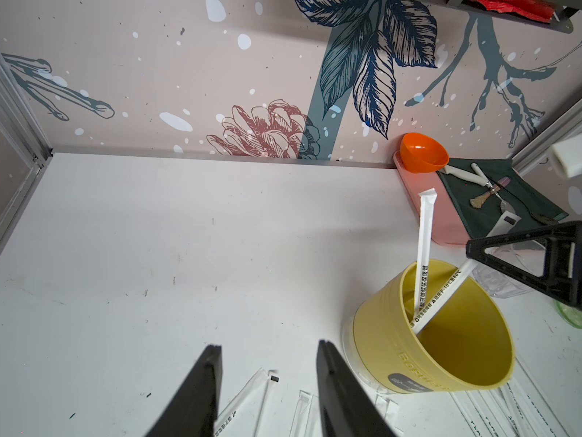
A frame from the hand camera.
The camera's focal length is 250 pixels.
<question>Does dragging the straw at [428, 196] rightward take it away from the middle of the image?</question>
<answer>Yes</answer>
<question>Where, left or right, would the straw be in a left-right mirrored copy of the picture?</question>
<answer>Left</answer>
